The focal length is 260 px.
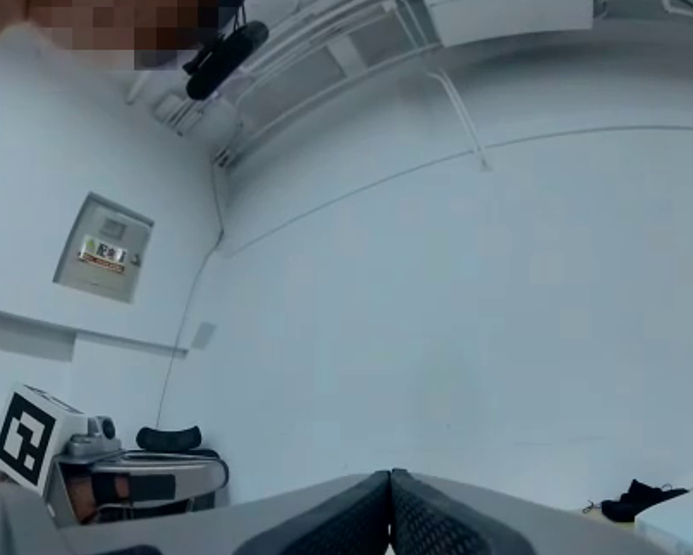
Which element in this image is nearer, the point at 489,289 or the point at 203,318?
the point at 489,289

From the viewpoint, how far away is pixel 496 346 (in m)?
0.69

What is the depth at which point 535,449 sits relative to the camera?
1.642 ft

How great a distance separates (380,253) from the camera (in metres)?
1.07

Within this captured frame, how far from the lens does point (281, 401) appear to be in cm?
107.4

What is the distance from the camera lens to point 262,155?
2.02m

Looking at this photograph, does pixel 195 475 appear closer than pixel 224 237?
Yes

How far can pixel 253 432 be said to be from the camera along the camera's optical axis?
110.7cm

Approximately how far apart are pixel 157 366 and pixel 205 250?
834mm

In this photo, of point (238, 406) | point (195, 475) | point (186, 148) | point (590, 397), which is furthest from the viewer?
point (186, 148)

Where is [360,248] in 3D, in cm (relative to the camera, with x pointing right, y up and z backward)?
(5.7, 12.7, -114.4)

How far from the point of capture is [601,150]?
0.72 meters

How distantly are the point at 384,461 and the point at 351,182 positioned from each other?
1260mm

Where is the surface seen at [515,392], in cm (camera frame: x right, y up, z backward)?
(49.1, -32.1, -60.4)

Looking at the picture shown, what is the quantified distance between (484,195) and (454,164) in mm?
223

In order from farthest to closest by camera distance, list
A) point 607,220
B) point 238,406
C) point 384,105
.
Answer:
point 384,105, point 238,406, point 607,220

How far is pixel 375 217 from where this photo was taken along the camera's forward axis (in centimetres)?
116.5

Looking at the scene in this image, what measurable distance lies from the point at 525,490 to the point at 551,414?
243mm

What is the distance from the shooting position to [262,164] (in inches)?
77.48

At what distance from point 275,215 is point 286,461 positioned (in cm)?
132.3

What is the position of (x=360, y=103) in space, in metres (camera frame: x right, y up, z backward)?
(0.053, 1.120, -1.609)

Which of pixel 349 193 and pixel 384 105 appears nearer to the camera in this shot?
pixel 349 193

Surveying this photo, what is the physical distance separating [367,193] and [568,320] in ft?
3.28
